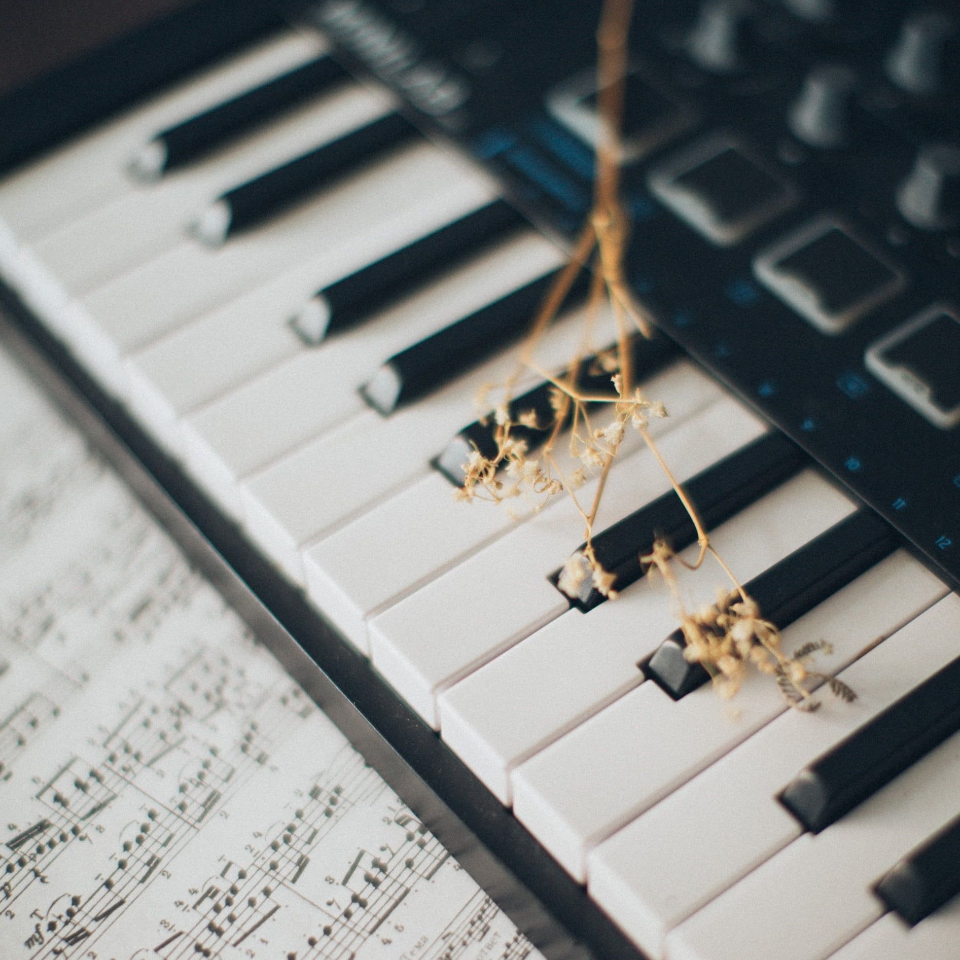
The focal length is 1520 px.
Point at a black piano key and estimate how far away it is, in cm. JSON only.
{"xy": [788, 591], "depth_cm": 28.3}
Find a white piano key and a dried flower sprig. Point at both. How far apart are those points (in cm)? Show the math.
White piano key: at (656, 744), depth ≈ 27.0 cm
Dried flower sprig: at (743, 640), depth ≈ 26.5 cm
Offset in the image plane ≈ 2.4 cm
Depth offset = 27.0 - 26.5 = 0.5 cm
Straight-line distance = √(offset in the image plane² + depth offset²) = √(2.4² + 0.5²) = 2.5 cm
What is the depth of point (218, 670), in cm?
32.9
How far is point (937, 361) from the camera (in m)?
0.30
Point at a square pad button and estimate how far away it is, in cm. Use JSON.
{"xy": [826, 275], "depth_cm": 31.6}
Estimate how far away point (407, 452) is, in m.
0.31
